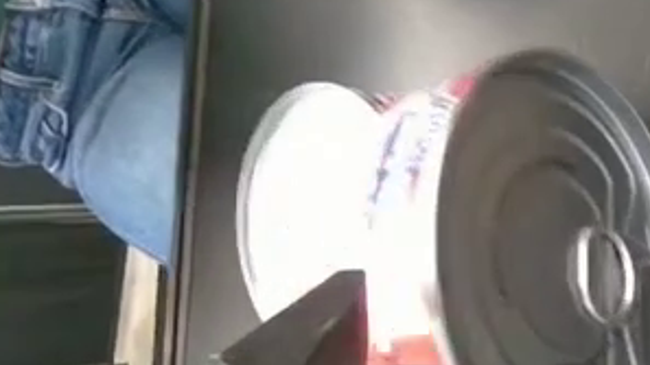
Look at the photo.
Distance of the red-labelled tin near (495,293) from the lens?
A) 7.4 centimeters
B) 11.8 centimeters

B) 11.8 centimeters

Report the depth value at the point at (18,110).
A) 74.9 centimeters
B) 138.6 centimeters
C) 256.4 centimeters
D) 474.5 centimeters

A) 74.9 centimeters

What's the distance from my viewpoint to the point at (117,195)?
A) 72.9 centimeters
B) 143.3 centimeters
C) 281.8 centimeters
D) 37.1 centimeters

A) 72.9 centimeters

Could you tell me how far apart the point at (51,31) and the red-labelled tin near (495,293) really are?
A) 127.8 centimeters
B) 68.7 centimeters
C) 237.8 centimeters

B) 68.7 centimeters

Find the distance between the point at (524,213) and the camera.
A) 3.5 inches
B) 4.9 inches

B) 4.9 inches

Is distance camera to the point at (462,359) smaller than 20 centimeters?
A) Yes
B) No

A) Yes

